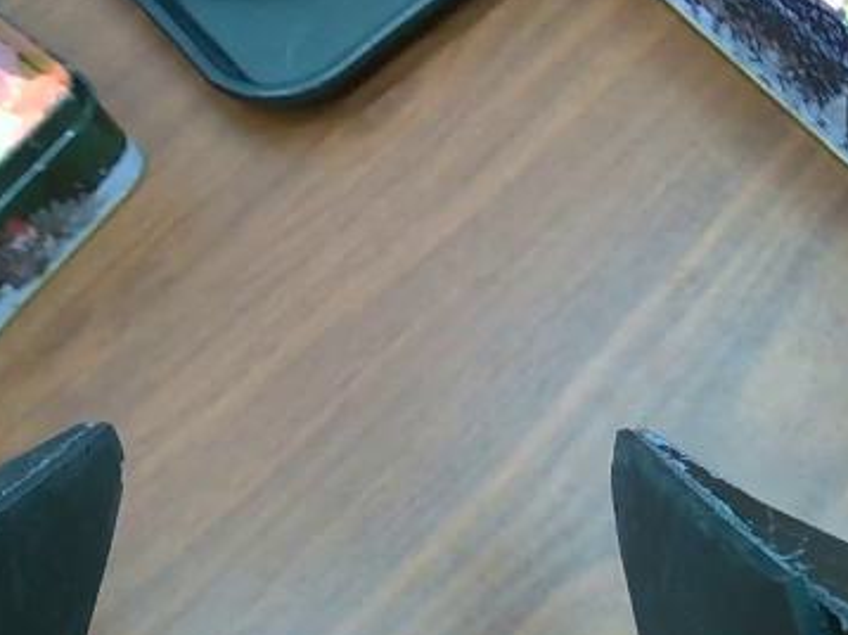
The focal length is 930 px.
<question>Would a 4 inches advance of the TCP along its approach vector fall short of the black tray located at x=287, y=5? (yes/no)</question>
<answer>Yes.</answer>
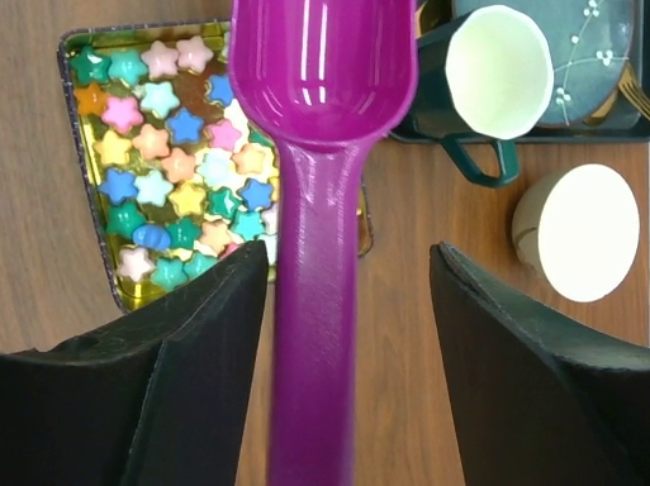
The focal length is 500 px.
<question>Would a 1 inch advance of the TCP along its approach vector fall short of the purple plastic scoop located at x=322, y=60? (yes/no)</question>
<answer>Yes.</answer>
